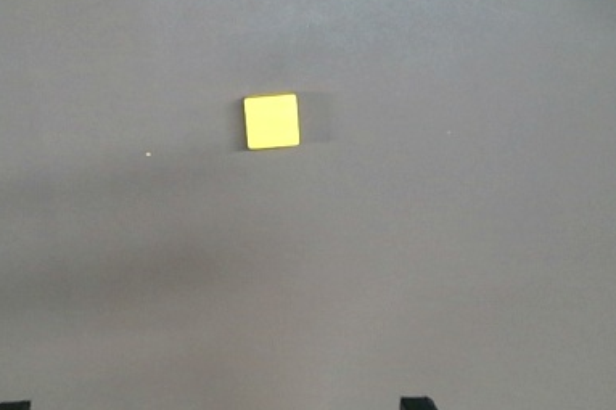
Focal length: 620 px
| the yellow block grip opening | 49 mm. |
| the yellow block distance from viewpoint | 595 mm. |
